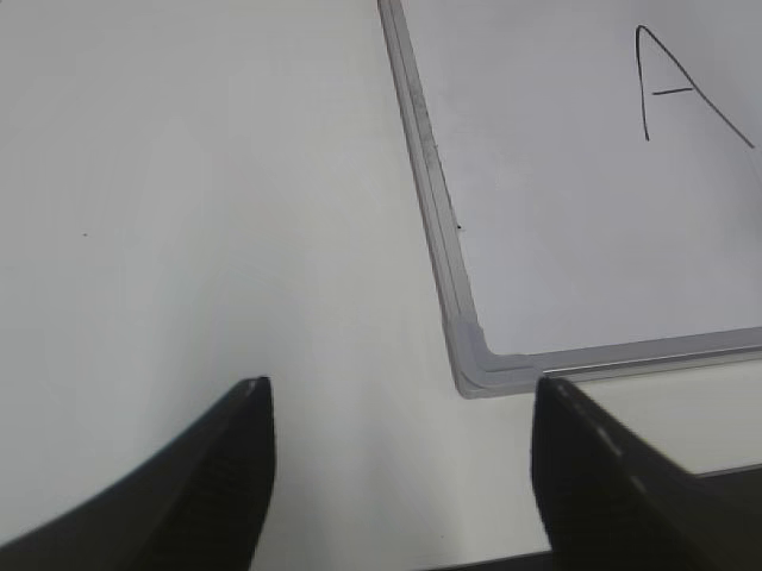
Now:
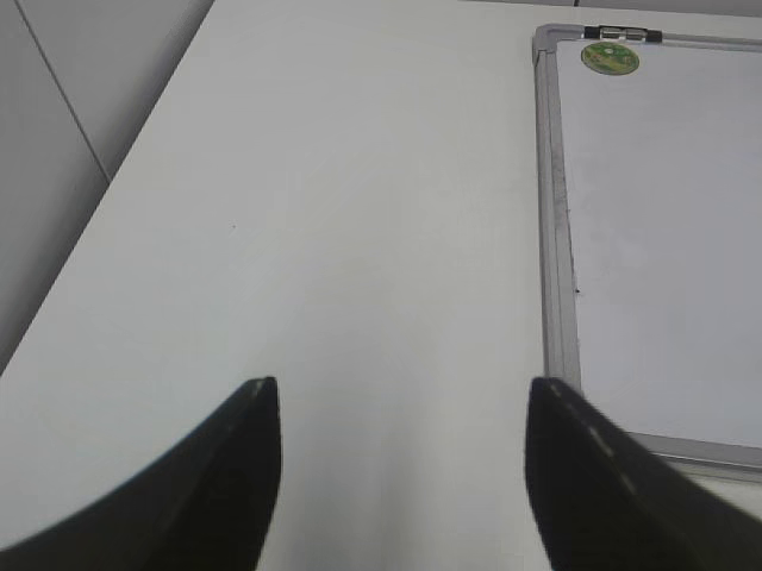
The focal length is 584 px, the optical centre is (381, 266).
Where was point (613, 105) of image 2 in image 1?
[461, 26]
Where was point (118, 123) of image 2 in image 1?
out of view
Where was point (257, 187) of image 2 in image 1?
[103, 184]
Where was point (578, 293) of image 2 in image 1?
[459, 229]
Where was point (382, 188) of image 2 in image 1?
[243, 158]
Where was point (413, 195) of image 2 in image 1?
[278, 160]
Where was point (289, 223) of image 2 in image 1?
[148, 217]
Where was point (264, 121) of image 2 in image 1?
[95, 107]
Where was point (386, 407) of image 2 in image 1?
[292, 390]
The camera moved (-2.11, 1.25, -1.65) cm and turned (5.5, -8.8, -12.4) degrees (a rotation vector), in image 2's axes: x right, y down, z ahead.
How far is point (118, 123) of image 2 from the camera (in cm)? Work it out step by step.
In image 1: out of view, so can't triangulate
Depth ≈ 57.3 cm
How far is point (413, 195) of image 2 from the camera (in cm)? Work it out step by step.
In image 1: (278, 160)
Lens distortion: small
Corrected for the turn = (278, 160) rotated by (-5.5, 8.8, 12.4) degrees = (387, 208)
Shift in x = 387 − 413 = -26 px
Pixels from centre = 387 − 381 = 6 px
Depth = (focal length × move right − pixels from centre × move ahead) ÷ shift = (584 × (-2.11) − 6 × (-1.65)) ÷ (-26) = (-1232.24 − (-9.9)) ÷ (-26) = -1222.34 ÷ (-26) = 47.0 cm
